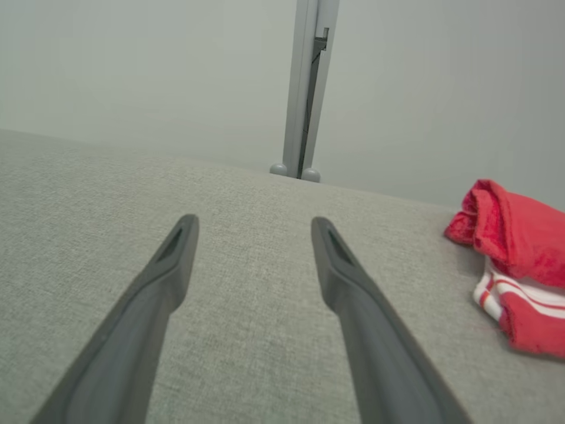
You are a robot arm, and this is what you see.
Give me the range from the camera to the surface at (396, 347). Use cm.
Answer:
6 cm
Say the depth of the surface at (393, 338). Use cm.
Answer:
6 cm
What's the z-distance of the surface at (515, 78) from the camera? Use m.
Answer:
0.45 m
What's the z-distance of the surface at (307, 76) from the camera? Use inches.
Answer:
20 in
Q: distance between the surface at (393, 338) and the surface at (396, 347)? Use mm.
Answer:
2 mm
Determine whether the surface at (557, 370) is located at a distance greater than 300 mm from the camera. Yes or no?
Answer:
No
